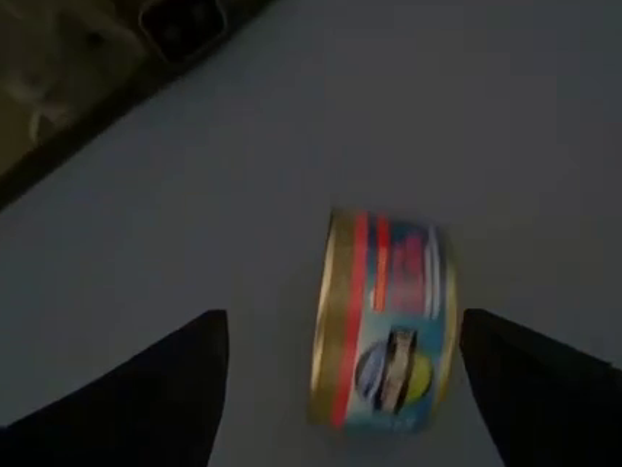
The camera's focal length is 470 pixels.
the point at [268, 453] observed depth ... 222 millimetres
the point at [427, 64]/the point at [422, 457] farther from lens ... The point at [427, 64]
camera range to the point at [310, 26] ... 286 millimetres
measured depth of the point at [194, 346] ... 81 millimetres
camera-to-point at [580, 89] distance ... 258 millimetres
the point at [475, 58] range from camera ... 270 millimetres
